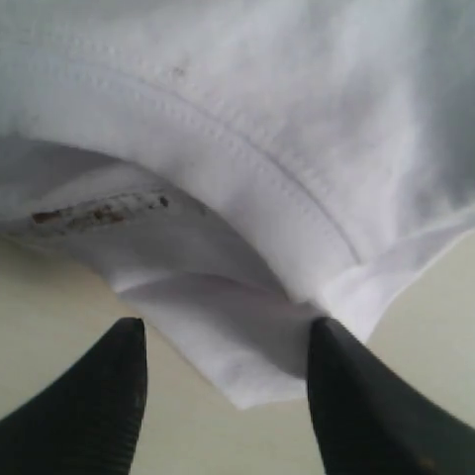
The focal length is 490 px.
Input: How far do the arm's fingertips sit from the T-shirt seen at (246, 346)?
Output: 23 millimeters
